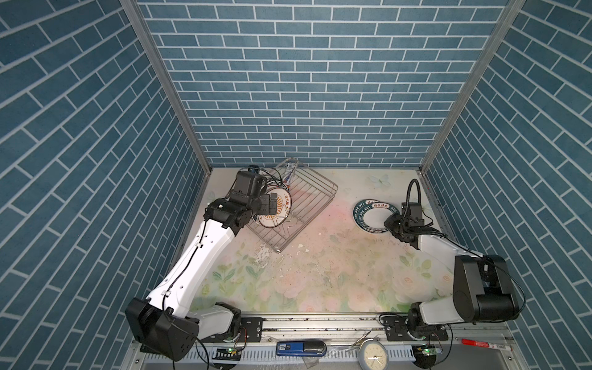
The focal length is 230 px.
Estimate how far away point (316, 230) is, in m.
0.997
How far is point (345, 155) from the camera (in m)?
1.209
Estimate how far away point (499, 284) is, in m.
0.451
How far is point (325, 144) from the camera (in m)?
1.152
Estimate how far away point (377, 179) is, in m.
1.196
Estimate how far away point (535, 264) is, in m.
0.659
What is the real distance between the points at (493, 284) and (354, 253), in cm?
49.4
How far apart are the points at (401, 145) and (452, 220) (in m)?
0.428
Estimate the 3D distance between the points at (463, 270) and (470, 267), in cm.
1.9
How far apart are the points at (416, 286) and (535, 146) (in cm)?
58.8
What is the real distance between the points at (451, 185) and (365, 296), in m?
0.651
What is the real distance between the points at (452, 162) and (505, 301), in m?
0.743
